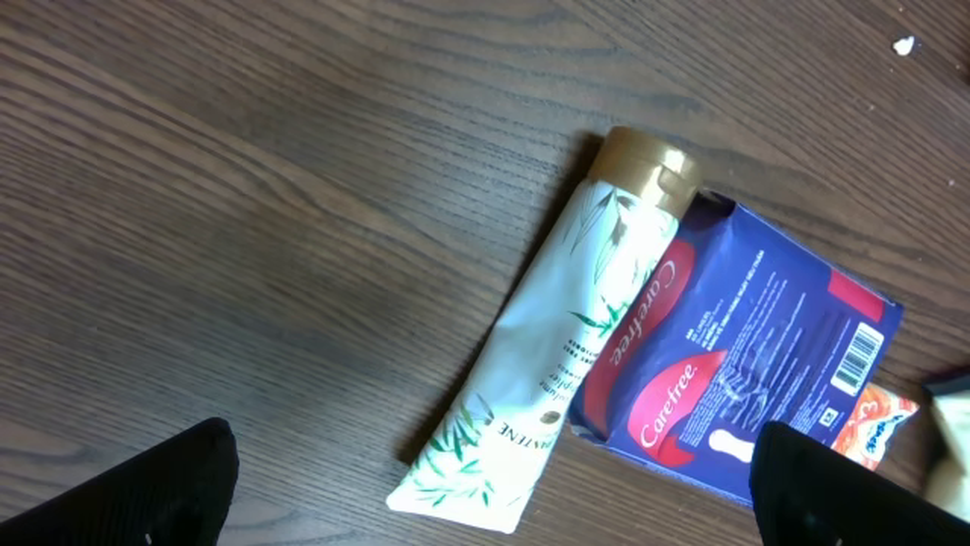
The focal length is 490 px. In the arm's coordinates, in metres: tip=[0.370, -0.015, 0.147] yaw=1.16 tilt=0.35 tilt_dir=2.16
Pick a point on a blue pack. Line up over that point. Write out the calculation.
Blue pack: pixel (749, 342)
Going straight down, the gripper lands at: (425, 294)
Gap right in the picture ≈ 0.137 m
Gap up in the picture ≈ -0.014 m
Picture right, in the arm's axes = (cos(yaw), sin(yaw)) = (cos(1.16), sin(1.16)) = (0.399, 0.917)
Picture up, in the arm's axes = (-sin(yaw), cos(yaw)) = (-0.917, 0.399)
Move = gap right × picture right + gap up × picture up = 0.137 × (0.399, 0.917) + (-0.014) × (-0.917, 0.399) = (0.068, 0.120) m
Goal = tip + move = (0.370, -0.015) + (0.068, 0.120) = (0.438, 0.105) m
Distance to move = √(0.068² + 0.120²) = 0.138 m
Already lined up (within 0.02 m)? 0.138 ≥ 0.02, so no
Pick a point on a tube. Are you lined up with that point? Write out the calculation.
Tube: pixel (470, 480)
Going straight down, the gripper lands at: (425, 294)
Gap right in the picture ≈ 0.018 m
Gap up in the picture ≈ -0.085 m
Picture right, in the arm's axes = (cos(yaw), sin(yaw)) = (cos(1.16), sin(1.16)) = (0.399, 0.917)
Picture up, in the arm's axes = (-sin(yaw), cos(yaw)) = (-0.917, 0.399)
Move = gap right × picture right + gap up × picture up = 0.018 × (0.399, 0.917) + (-0.085) × (-0.917, 0.399) = (0.085, -0.017) m
Goal = tip + move = (0.370, -0.015) + (0.085, -0.017) = (0.455, -0.032) m
Distance to move = √(0.085² + (-0.017)²) = 0.087 m
Lined up (within 0.02 m)? 0.087 ≥ 0.02, so no
